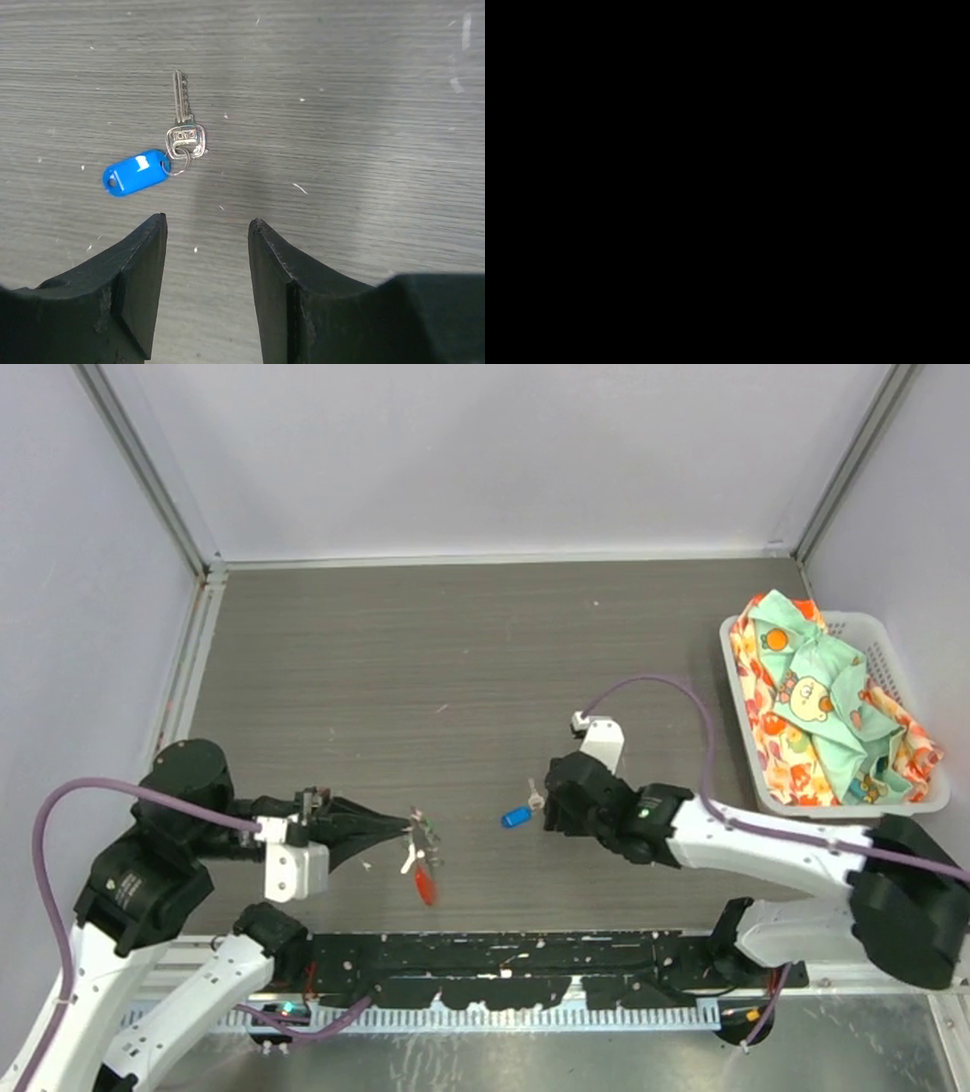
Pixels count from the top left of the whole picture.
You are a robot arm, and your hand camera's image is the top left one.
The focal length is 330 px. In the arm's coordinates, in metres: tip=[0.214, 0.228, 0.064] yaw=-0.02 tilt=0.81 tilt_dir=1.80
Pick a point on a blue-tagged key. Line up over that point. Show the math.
Blue-tagged key: at (137, 171)
Spot straight below the gripper: (230, 206)
Gap right in the picture ≈ -0.057 m
Gap up in the picture ≈ 0.022 m
Picture right, in the arm's axes = (cos(yaw), sin(yaw)) = (cos(-0.02), sin(-0.02)) = (1.000, -0.020)
Picture up, in the arm's axes = (-sin(yaw), cos(yaw)) = (0.020, 1.000)
Move = gap right × picture right + gap up × picture up = -0.057 × (1.000, -0.020) + 0.022 × (0.020, 1.000) = (-0.057, 0.023) m
Goal = tip + move = (0.214, 0.228) + (-0.057, 0.023) = (0.157, 0.251) m
Length of the move = √((-0.057)² + 0.023²) = 0.061 m
Lined up to begin with (within 0.02 m)? 0.061 ≥ 0.02, so no
